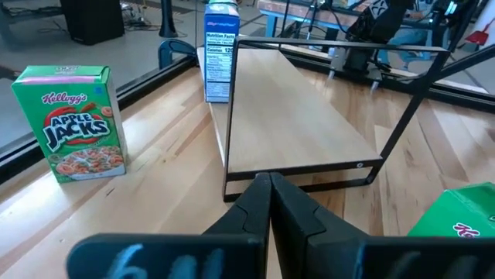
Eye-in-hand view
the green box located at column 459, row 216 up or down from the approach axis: Down.
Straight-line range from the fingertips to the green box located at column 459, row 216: 141 millimetres.
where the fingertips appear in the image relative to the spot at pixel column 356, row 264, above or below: Above.
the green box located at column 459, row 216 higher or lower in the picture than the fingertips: Lower.
